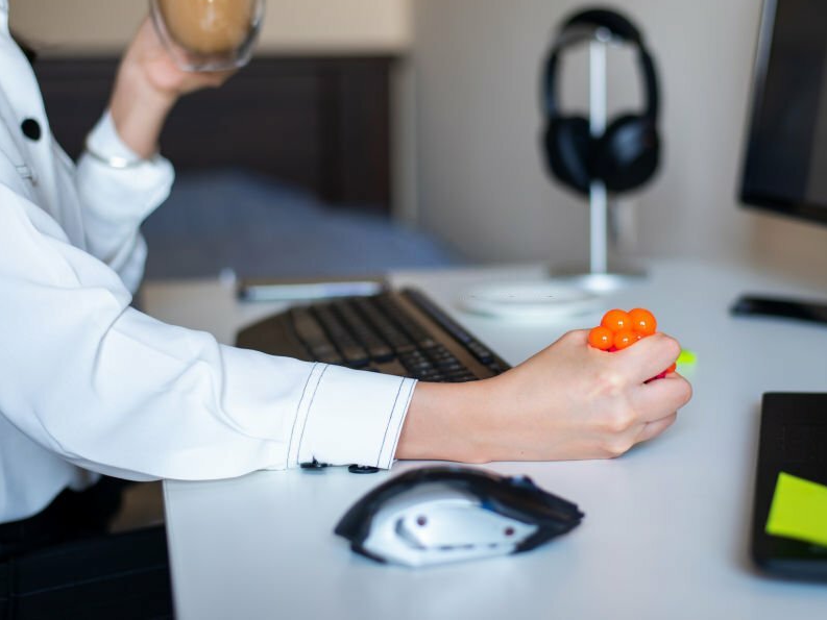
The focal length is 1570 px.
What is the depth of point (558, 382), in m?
1.018
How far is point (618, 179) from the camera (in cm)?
153.6
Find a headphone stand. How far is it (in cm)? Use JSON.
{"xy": [598, 187], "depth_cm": 156.5}
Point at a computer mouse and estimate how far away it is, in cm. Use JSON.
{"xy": [455, 518], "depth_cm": 91.6}
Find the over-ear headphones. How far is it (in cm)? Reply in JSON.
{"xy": [618, 137], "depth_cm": 151.6}
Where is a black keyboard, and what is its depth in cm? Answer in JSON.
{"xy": [378, 338], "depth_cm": 122.8}
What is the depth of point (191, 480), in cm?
102.0
